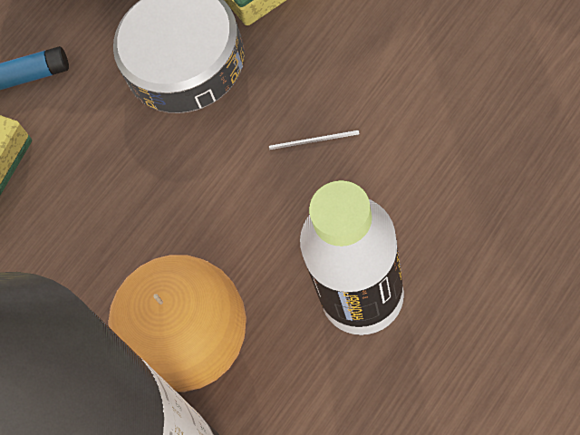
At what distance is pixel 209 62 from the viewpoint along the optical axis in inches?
25.52

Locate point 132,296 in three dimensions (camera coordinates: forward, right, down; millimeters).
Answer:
(550, -87, 44)

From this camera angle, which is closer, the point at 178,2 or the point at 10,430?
the point at 10,430

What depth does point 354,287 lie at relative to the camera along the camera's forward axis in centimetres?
52.1

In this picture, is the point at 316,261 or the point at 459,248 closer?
the point at 316,261

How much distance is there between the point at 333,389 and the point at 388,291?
7.5cm

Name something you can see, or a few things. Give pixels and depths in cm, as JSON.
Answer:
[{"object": "bottle", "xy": [352, 258], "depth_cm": 50.4}]

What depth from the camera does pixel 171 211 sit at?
64.8cm

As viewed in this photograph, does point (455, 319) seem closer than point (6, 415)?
No

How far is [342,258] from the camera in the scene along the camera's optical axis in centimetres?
50.4

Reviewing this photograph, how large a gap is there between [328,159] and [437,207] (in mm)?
78

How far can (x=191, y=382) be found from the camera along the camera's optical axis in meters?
0.554

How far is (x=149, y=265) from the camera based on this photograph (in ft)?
1.854

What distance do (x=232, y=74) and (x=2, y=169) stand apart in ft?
0.545

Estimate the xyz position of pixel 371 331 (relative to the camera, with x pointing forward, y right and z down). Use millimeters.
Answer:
(590, 48, 67)

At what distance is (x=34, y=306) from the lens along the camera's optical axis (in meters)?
0.350

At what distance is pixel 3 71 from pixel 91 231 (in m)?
0.138

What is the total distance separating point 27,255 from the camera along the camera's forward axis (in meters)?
0.651
